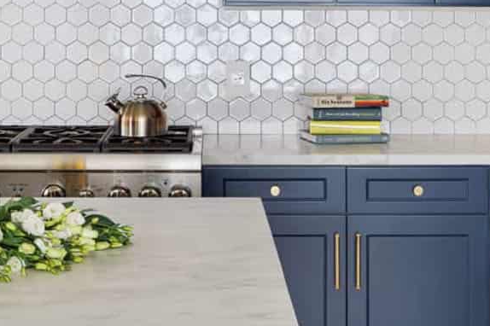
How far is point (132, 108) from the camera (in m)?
3.895
